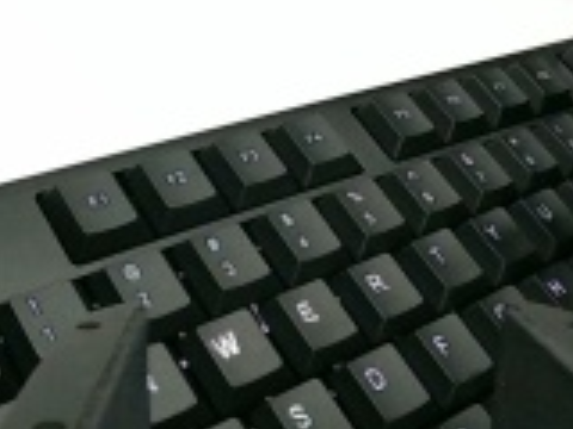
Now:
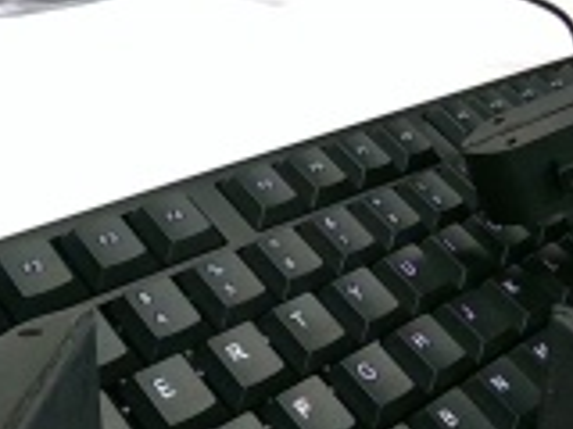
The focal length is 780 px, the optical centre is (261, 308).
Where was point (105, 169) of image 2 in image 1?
[231, 86]
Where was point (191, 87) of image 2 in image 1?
[315, 8]
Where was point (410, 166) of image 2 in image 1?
[542, 109]
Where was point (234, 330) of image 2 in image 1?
[374, 260]
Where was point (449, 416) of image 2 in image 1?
hidden
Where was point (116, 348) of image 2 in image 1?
[259, 268]
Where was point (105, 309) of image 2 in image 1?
[245, 227]
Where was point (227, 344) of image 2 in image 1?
[367, 274]
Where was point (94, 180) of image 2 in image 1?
[220, 96]
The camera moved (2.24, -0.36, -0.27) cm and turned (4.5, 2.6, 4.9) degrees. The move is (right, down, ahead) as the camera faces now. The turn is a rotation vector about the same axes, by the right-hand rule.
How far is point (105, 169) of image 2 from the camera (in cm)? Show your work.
Same point in image 1: (231, 86)
Lens distortion: small
Without the rotation = (231, 86) rotated by (-4.5, -2.6, -4.9) degrees = (180, 155)
Parallax in x = 180 - 105 = 75 px
Pixels from centre = 180 - 261 = -81 px
Depth = (focal length * move right - pixels from centre * move ahead) / parallax = (780 * 2.24 - (-81) * (-0.27)) / 75 = (1747.2 - 21.87) / 75 = 1725.33 / 75 = 23.0 cm
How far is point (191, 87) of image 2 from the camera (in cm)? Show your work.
Same point in image 1: (315, 8)
Lens distortion: small
Without the rotation = (315, 8) rotated by (-4.5, -2.6, -4.9) degrees = (256, 75)
Parallax in x = 256 - 191 = 65 px
Pixels from centre = 256 - 261 = -5 px
Depth = (focal length * move right - pixels from centre * move ahead) / parallax = (780 * 2.24 - (-5) * (-0.27)) / 65 = (1747.2 - 1.35) / 65 = 1745.85 / 65 = 26.9 cm
